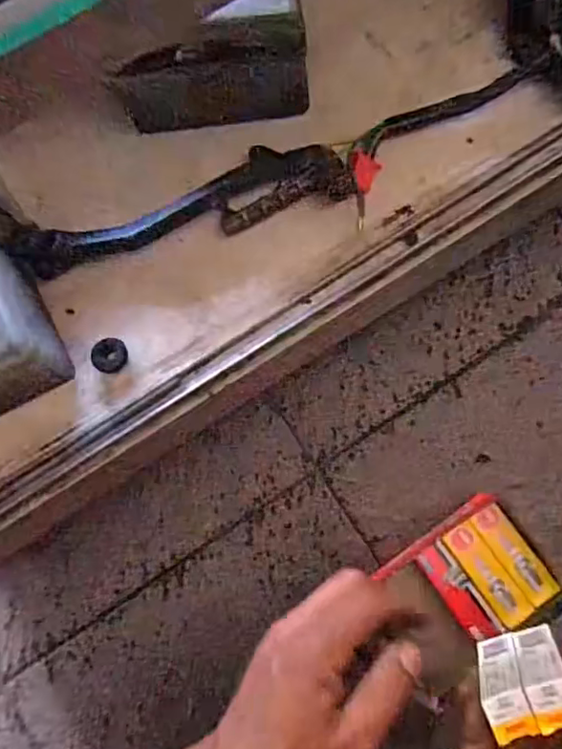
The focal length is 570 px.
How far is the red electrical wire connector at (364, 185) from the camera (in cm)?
35.0
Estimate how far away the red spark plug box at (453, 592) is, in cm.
45.0
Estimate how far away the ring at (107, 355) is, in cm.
34.3
